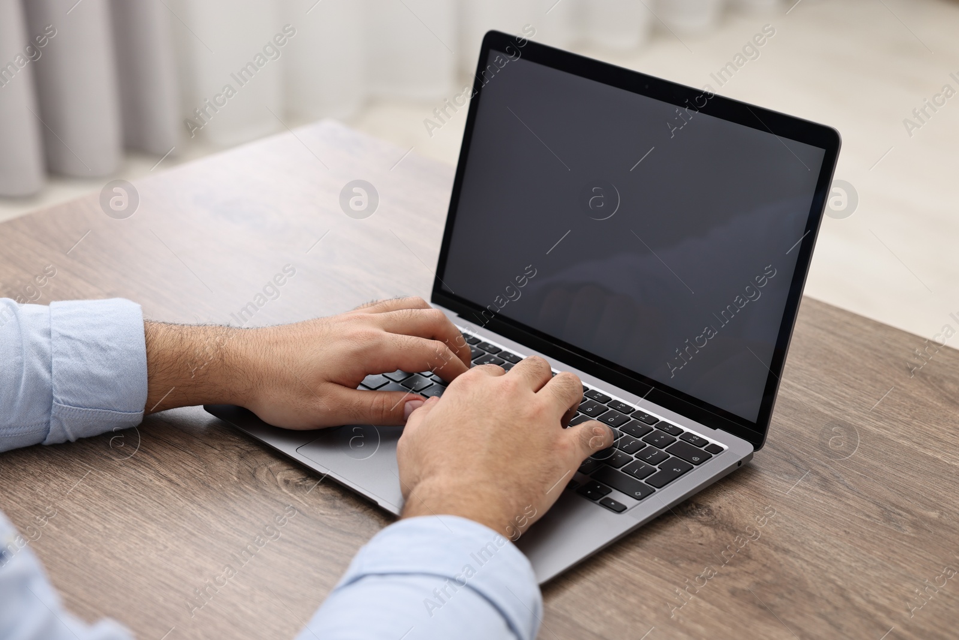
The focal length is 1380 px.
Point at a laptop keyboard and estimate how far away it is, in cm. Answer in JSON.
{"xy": [607, 468], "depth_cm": 87.7}
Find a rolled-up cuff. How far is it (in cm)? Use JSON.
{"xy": [95, 367], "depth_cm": 91.2}
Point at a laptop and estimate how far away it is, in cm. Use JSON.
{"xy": [615, 281], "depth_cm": 97.5}
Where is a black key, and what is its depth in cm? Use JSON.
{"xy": [623, 483], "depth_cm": 86.5}
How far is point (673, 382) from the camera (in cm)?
94.2
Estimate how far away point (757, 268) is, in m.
0.902
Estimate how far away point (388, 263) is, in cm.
114.2
